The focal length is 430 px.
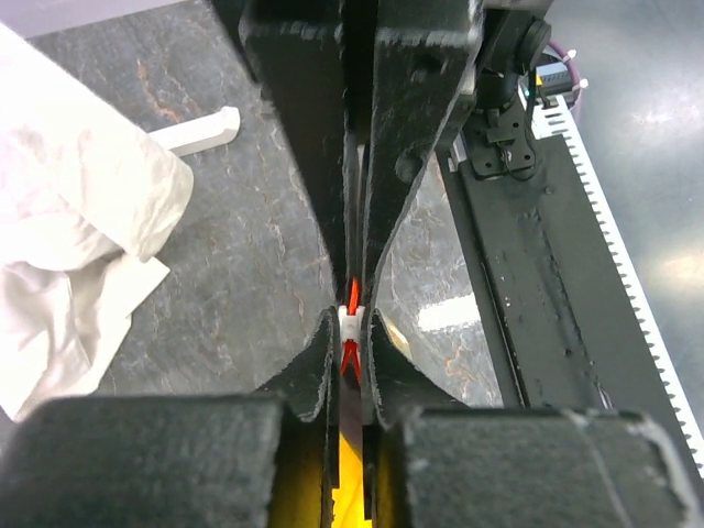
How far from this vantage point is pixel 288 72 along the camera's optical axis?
0.320 ft

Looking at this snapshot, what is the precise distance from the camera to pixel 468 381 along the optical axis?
15.10 inches

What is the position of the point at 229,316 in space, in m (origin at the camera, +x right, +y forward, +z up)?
(-0.128, 0.427, -0.050)

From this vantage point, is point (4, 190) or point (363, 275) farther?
point (4, 190)

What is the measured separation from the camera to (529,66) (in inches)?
14.37

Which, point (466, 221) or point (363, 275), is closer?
point (363, 275)

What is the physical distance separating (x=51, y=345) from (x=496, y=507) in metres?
0.409

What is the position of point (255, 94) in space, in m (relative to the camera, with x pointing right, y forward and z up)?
(-0.122, 0.512, 0.205)

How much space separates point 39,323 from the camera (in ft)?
1.056

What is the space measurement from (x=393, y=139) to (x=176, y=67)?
0.534 metres

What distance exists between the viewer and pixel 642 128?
0.442 m

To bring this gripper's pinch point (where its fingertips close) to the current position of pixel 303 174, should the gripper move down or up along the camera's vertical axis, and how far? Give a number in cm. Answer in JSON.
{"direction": "up", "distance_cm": 4.6}

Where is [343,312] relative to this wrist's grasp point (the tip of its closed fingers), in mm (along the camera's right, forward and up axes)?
(-3, -9, 3)

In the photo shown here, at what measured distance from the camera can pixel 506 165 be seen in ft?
1.422

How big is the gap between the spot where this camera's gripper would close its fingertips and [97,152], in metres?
0.157

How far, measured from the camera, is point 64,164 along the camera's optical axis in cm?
19.2

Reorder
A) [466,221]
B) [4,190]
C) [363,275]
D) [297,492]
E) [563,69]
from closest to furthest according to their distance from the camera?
[297,492]
[363,275]
[4,190]
[466,221]
[563,69]

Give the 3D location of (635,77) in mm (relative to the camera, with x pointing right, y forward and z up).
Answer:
(300, 462, 204)

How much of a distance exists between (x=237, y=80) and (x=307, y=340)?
1.087 feet

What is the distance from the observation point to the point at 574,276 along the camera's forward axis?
0.400m

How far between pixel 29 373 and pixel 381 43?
0.401 metres

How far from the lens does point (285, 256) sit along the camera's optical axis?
441mm

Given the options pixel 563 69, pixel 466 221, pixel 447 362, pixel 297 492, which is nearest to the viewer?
pixel 297 492

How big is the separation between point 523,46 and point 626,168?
0.577ft

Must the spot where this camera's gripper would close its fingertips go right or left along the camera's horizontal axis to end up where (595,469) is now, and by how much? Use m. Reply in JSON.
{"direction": "right", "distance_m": 0.019}

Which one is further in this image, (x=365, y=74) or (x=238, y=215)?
(x=238, y=215)

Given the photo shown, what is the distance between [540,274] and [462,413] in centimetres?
40.6
